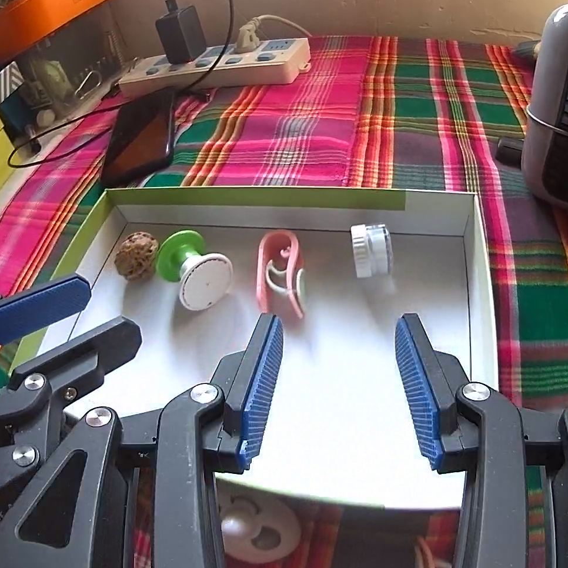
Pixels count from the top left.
If the camera's far clipping plane were pulled steadily inward, which of the brown walnut or the black phone would get clipped first? The black phone.
The arm sets a ruler down so it separates the pink clip from the brown walnut. Which side of the ruler is the brown walnut on in the image, right or left? Left.
Turn the picture a quarter turn counterclockwise: would the brown walnut be below or above the pink clip? Below.
Sweeping sideways from the photo's centre, which direction gets you to the edge without ever passing the black phone, left or right? Right.
